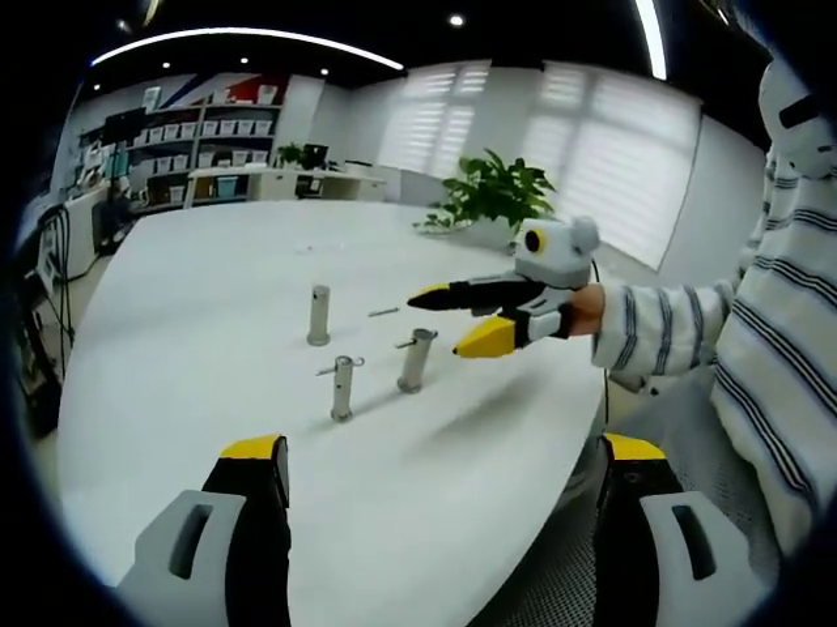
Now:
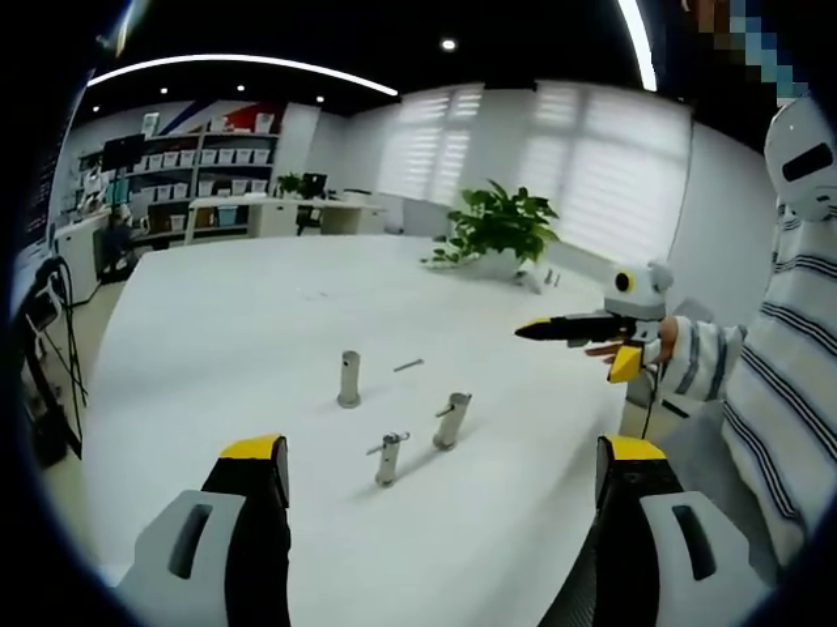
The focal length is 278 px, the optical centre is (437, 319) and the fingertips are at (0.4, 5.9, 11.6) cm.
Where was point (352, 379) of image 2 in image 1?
[321, 314]
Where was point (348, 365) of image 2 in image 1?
[317, 298]
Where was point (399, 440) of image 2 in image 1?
[352, 364]
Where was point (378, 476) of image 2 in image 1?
[333, 410]
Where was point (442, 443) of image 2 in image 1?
[406, 385]
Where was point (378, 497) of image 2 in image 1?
[332, 431]
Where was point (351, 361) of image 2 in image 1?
[320, 294]
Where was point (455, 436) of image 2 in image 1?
[420, 379]
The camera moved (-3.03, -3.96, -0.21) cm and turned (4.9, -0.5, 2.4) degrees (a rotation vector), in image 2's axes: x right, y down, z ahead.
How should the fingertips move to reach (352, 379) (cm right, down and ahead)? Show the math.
In image 1: (321, 314)
Lens distortion: too large to triangulate
Estimated depth ≈ 27.8 cm
Right of the camera ≈ -8.9 cm
Down from the camera ≈ 6.3 cm
From the fingertips = (right, down, depth) − fingertips = (-8.9, 6.3, 27.8) − (0.4, 5.9, 11.6) = (-9.3, 0.4, 16.2) cm
Between the fingers? no
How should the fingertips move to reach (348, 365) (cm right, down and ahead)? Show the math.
In image 1: (317, 298)
Lens distortion: too large to triangulate
Estimated depth ≈ 26.7 cm
Right of the camera ≈ -8.9 cm
Down from the camera ≈ 4.6 cm
From the fingertips = (right, down, depth) − fingertips = (-8.9, 4.6, 26.7) − (0.4, 5.9, 11.6) = (-9.3, -1.3, 15.1) cm
Between the fingers? no
